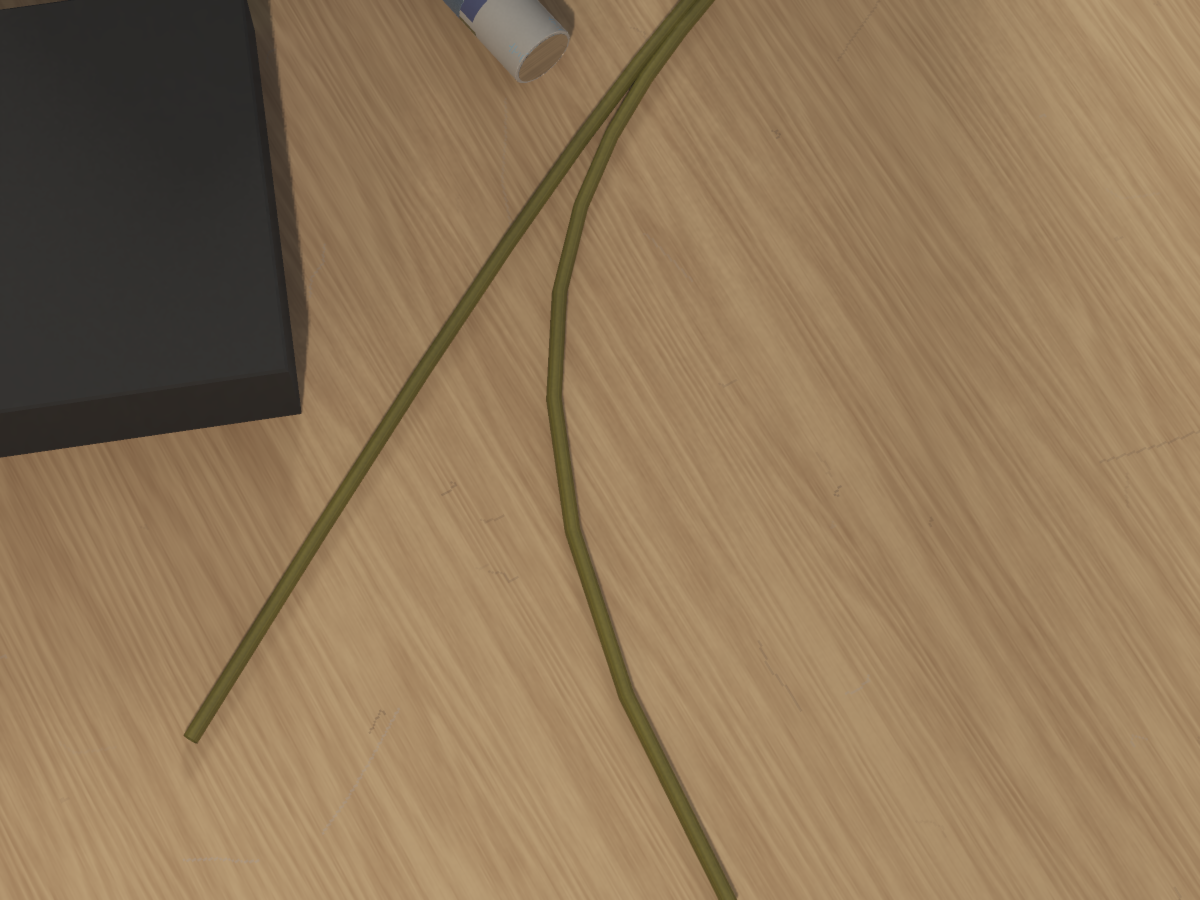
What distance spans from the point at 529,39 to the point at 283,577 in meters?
0.176

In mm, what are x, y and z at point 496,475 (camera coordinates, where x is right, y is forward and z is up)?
(-30, 767, -7)

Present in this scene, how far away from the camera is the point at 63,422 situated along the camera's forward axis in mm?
753

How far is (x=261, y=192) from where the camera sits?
0.763 meters

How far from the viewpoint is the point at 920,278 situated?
31.01 inches

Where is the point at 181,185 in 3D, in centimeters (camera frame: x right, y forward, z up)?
(-11.9, 76.4, 7.5)

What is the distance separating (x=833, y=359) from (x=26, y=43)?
25.1cm

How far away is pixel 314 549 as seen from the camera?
756mm

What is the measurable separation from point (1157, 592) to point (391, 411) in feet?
0.729

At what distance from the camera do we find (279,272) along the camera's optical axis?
2.516ft

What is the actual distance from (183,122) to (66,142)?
0.034 metres

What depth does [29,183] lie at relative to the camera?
0.764 m

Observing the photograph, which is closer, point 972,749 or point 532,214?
point 972,749

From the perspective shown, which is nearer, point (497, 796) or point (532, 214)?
point (497, 796)

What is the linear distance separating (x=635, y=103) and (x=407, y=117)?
6.9 cm

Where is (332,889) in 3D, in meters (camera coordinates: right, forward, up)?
(-0.072, 0.725, -0.118)

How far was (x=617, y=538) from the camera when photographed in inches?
29.92

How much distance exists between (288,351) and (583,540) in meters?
0.098

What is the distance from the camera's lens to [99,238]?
75.8 cm

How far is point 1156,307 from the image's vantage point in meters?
0.784
